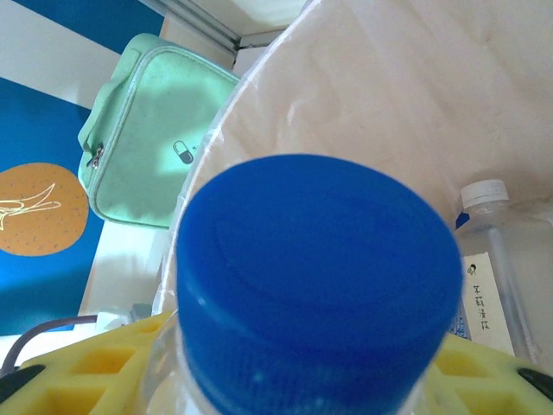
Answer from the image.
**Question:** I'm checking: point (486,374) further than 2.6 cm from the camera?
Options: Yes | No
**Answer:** Yes

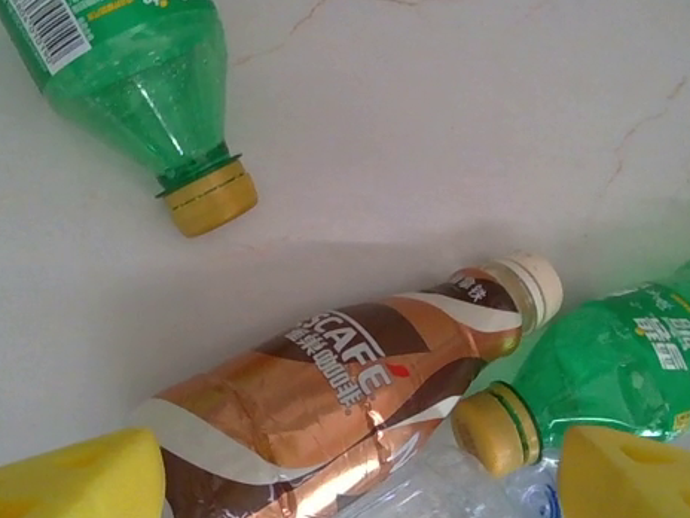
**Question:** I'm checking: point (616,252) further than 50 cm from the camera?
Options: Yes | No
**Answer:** No

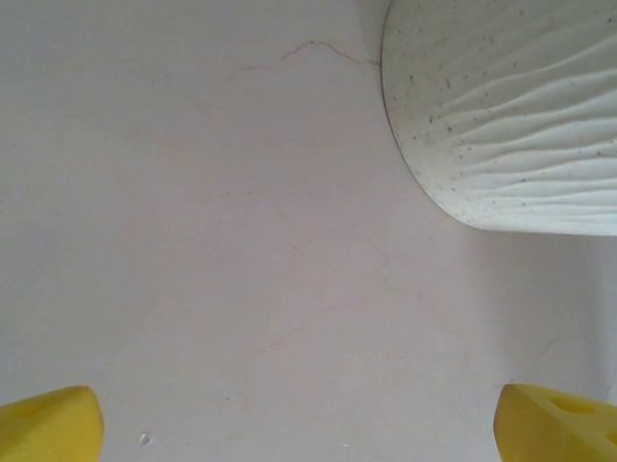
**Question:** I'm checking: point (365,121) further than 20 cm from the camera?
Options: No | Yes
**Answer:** Yes

